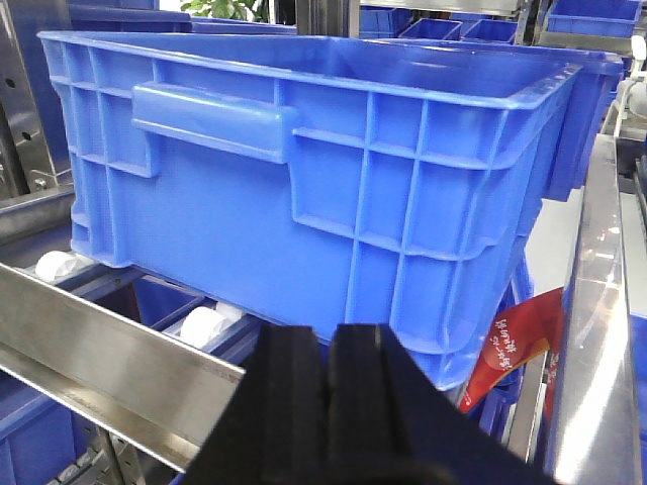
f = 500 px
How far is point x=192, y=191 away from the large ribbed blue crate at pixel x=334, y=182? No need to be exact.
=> 102 millimeters
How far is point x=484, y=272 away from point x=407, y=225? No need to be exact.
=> 56 millimeters
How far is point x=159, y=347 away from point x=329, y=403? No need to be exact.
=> 212 millimeters
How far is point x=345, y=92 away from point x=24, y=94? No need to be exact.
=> 358 millimeters
